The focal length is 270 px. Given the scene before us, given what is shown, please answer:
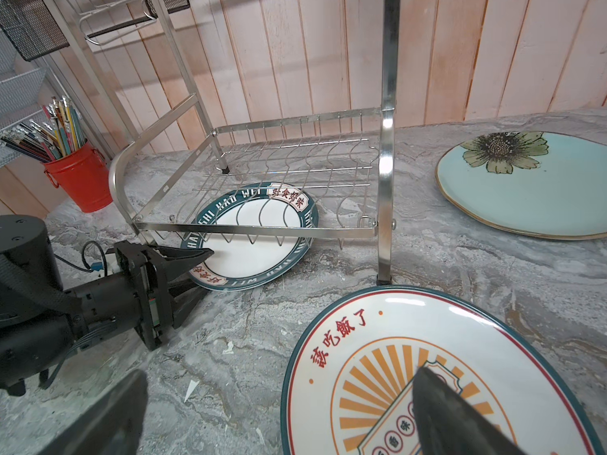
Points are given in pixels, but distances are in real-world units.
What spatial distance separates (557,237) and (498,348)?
151 millimetres

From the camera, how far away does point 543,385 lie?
0.208 metres

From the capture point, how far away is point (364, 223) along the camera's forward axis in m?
0.375

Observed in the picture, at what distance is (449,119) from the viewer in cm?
53.9

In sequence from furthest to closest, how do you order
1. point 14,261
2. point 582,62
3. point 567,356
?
point 582,62
point 567,356
point 14,261

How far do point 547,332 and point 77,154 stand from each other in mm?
718

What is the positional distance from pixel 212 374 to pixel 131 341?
0.398 feet

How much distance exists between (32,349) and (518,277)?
1.437 feet

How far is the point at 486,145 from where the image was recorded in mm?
422

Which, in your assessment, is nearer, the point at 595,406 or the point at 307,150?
the point at 595,406

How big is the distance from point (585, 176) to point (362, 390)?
1.202ft

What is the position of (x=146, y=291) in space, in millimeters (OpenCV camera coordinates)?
(-157, 60, 258)

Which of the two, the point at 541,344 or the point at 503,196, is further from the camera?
the point at 503,196

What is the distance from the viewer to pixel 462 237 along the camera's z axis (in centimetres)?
33.4

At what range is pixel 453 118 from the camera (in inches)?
21.09

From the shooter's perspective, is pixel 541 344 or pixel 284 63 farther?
pixel 284 63

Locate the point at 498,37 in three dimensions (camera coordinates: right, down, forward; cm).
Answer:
(29.9, -27.6, 45.5)

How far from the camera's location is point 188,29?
53.0 centimetres

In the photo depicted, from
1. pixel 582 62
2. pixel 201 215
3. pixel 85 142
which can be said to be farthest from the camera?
pixel 85 142

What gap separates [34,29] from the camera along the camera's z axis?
48.3cm

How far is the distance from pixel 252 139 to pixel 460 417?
641mm

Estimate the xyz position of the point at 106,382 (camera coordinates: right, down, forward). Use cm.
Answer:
(-21.4, 15.7, 27.6)

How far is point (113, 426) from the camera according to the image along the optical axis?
0.207 ft
